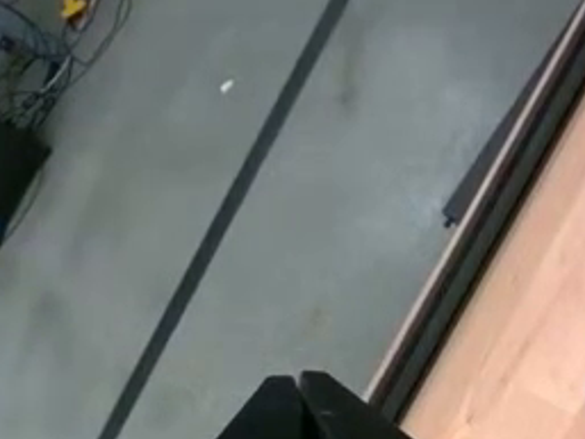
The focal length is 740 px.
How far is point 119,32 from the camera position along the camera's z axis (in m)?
2.744

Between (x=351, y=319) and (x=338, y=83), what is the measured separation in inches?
25.68

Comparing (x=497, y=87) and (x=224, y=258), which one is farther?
(x=224, y=258)

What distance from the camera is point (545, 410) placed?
453 mm

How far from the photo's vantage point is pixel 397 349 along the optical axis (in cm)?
51.4

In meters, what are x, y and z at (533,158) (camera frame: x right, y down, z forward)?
(0.163, -0.041, 0.522)

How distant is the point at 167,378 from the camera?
1.889 meters

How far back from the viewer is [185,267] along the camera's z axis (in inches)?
79.42

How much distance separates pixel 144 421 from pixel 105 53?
1.471 meters

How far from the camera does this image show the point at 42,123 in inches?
112.70

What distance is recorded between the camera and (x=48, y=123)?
283.0 cm

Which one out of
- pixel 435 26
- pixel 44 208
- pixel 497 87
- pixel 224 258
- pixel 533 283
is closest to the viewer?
pixel 533 283

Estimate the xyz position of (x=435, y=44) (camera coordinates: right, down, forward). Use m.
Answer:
(0.327, -0.402, 1.784)

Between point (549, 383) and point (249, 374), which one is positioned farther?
point (249, 374)

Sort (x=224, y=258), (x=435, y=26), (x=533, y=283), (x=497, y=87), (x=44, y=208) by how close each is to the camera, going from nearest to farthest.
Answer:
(x=533, y=283), (x=497, y=87), (x=435, y=26), (x=224, y=258), (x=44, y=208)

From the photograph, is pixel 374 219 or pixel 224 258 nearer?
pixel 374 219

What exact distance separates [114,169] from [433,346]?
2050 millimetres

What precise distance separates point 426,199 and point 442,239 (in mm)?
112

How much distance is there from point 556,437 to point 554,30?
1.322 metres

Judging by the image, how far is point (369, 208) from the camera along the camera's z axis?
1708 mm

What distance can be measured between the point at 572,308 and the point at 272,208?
4.774ft

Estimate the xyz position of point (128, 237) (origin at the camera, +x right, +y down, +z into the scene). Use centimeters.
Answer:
(-50.6, 5.7, 223.6)

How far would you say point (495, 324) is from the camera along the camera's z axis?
49.5 centimetres
